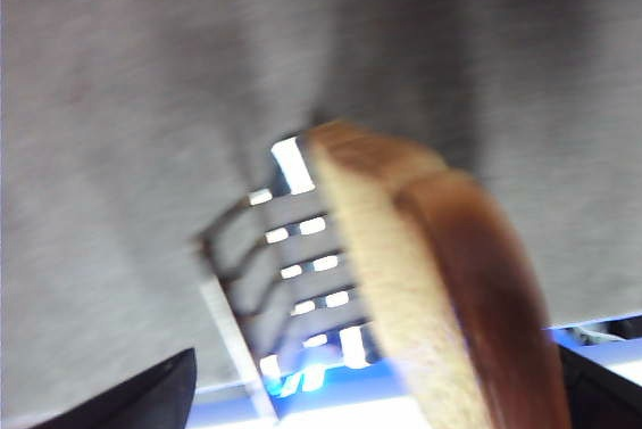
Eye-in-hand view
Check the distance from my fingertips to the bread at column 448, row 288. Reply in plain English. Answer: The gap from the gripper tips to the bread at column 448, row 288 is around 4.0 centimeters.
